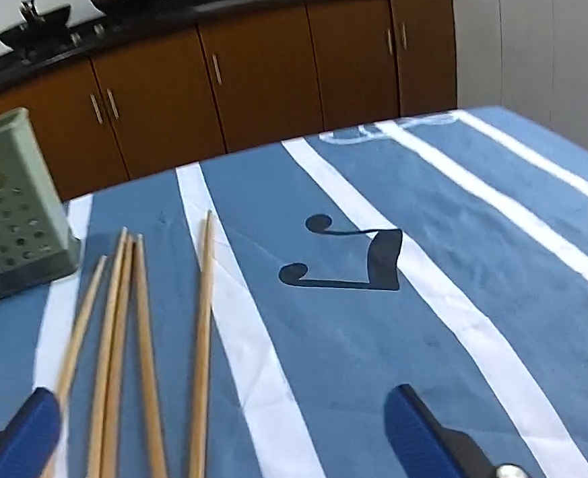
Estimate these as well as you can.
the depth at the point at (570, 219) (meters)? 0.323
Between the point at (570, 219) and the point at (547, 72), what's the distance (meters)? 1.390
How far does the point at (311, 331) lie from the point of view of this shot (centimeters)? 24.6
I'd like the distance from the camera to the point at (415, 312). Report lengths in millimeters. 251
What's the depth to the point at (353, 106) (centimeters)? 165.9
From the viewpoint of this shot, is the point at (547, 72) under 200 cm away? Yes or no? yes
